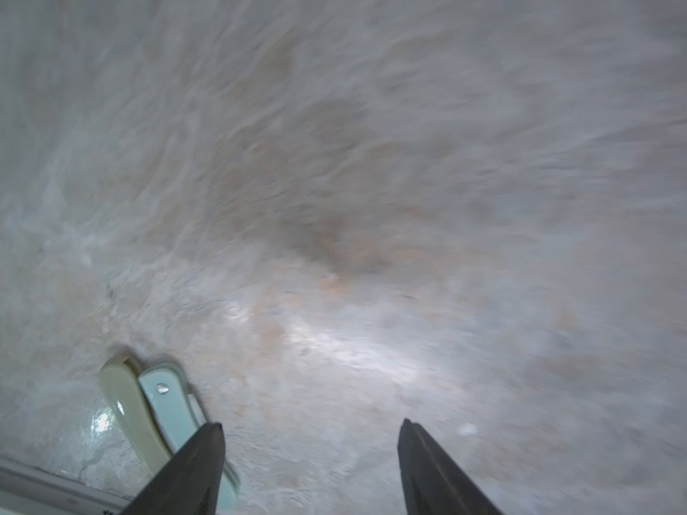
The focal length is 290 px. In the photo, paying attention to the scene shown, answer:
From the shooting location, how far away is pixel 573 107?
13.1 centimetres

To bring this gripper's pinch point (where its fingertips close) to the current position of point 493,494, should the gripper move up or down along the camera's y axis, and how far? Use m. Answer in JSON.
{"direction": "down", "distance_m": 0.077}

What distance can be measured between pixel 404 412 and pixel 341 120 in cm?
14.4

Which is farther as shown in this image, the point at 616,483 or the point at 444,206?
the point at 616,483

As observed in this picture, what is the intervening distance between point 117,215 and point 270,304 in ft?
0.284

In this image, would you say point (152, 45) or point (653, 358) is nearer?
point (152, 45)

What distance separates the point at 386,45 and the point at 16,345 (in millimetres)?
244

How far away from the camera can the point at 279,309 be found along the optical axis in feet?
0.478

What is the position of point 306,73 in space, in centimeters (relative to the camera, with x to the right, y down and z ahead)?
(-1.6, -7.2, 12.3)

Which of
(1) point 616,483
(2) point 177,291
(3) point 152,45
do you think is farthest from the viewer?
(1) point 616,483

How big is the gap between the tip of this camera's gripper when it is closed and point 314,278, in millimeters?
67

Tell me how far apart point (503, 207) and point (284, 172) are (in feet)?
0.328

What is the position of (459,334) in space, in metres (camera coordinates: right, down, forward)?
(0.058, 0.037, 0.153)

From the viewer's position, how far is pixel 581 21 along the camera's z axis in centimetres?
12.4

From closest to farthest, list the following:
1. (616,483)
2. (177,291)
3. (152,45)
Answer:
(152,45) → (177,291) → (616,483)

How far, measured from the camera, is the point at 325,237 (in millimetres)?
139

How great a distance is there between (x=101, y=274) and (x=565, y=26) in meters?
0.230

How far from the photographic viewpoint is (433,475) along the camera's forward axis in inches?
2.71

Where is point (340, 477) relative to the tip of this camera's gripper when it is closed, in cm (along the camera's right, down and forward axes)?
(0.8, 7.0, 7.8)

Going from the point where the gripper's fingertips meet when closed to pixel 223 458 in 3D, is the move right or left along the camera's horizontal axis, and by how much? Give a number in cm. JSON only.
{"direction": "left", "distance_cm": 2.9}

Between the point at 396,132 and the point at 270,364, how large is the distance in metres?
0.124

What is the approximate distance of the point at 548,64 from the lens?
0.127 m

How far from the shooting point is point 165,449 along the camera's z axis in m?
0.154

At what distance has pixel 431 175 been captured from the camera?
5.31 inches

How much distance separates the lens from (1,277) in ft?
0.450

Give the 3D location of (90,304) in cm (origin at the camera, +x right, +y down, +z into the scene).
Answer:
(-13.8, 2.4, 14.2)

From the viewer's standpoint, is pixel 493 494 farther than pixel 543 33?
Yes
